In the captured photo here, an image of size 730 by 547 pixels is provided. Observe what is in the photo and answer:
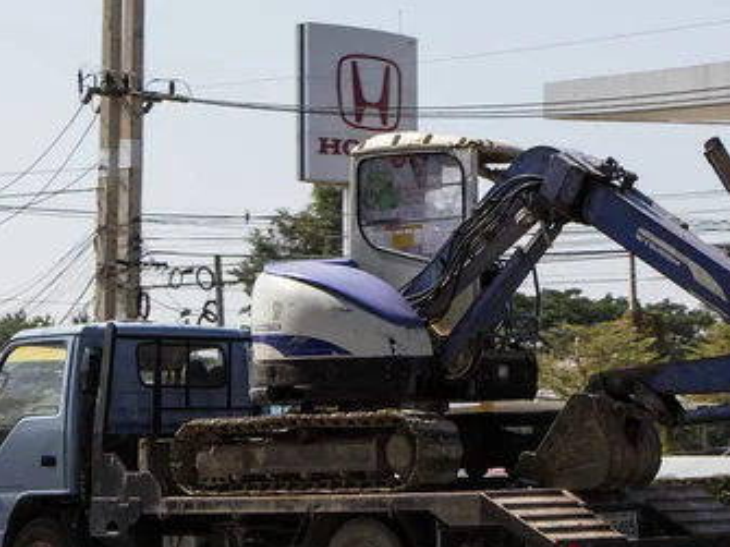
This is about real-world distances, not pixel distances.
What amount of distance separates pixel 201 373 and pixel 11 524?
6.86 ft

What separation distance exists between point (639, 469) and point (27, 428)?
5545mm

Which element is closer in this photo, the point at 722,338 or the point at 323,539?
the point at 323,539

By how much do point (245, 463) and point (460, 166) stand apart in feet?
9.64

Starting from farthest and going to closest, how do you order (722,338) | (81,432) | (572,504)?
(722,338) > (81,432) > (572,504)

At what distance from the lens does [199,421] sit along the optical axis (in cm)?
1588

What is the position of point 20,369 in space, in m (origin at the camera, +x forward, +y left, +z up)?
(17.33, 3.02, -0.84)

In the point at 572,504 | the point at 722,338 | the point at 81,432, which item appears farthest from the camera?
the point at 722,338

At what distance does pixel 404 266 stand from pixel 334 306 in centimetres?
110

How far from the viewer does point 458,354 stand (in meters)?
15.5

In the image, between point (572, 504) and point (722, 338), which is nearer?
point (572, 504)

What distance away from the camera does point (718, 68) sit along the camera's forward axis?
45716 millimetres

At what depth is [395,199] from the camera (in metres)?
16.2

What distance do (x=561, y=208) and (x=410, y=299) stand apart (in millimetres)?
1505

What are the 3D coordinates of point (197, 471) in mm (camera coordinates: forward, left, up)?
(15960, 1356, -1603)

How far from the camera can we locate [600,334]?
69.3 meters

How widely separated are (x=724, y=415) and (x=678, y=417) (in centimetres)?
50

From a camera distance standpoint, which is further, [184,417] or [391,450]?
[184,417]

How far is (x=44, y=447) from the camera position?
16920 mm

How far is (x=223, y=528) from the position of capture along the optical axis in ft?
52.6

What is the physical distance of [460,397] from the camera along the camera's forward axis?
1584cm

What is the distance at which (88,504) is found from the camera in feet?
54.6

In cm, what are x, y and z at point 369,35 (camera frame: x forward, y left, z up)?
(4405, -10, 531)
